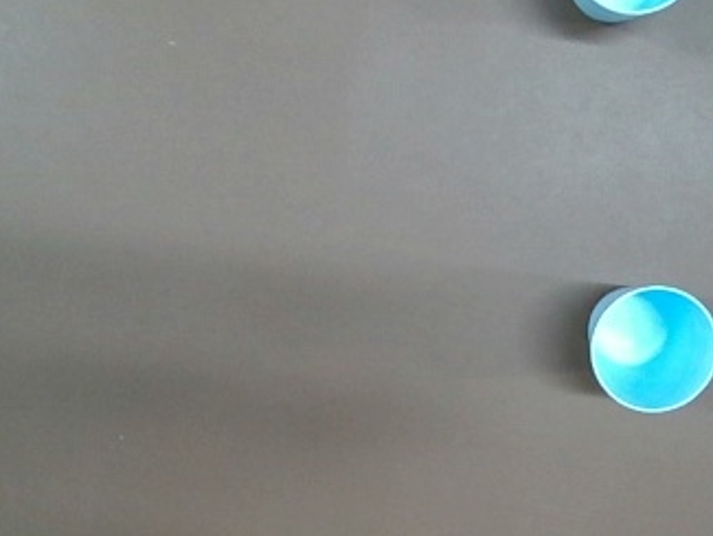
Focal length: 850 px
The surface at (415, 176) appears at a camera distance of 0.575 m.
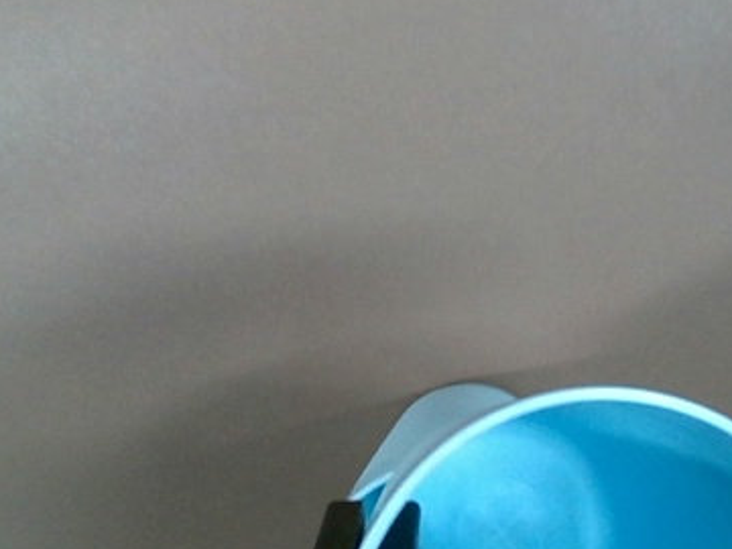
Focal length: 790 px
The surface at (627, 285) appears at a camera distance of 0.253 m.
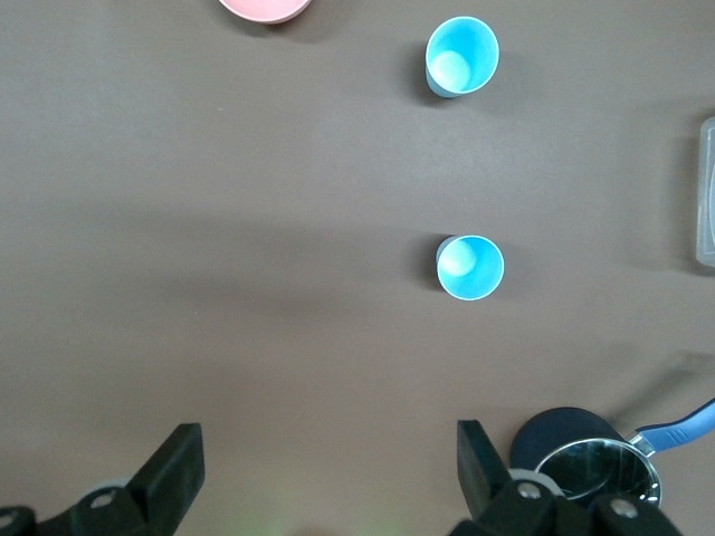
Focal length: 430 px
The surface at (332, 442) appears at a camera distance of 0.640 m.
